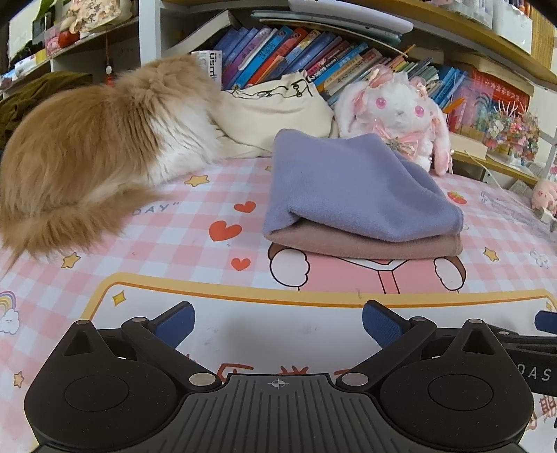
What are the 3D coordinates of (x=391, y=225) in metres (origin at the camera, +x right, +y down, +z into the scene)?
(0.091, -0.011, 0.199)

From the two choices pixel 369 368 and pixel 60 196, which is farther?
pixel 60 196

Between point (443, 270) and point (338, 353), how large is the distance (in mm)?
144

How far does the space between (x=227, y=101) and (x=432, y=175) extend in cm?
39.0

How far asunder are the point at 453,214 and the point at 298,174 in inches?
5.80

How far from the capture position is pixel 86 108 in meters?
0.239

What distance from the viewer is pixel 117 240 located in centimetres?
23.5

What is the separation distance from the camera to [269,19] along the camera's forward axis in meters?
0.348

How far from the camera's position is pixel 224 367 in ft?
0.484

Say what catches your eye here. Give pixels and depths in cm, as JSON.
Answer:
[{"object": "dusty-pink garment", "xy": [376, 246], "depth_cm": 21.4}, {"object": "cream cloth bag", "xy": [275, 112], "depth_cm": 41.0}, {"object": "printed mat", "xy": [174, 223], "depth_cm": 26.0}, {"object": "lavender garment", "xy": [352, 188], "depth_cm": 23.3}]

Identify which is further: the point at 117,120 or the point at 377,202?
the point at 117,120

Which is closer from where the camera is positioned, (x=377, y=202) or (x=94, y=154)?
(x=377, y=202)

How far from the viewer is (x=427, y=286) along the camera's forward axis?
203 mm

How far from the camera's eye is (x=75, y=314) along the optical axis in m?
0.161

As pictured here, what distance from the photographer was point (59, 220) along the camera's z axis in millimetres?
221

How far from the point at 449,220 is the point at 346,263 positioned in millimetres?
102

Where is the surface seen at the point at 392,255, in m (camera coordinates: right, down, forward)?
(0.102, 0.015, 0.221)

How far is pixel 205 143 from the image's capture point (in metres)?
0.350
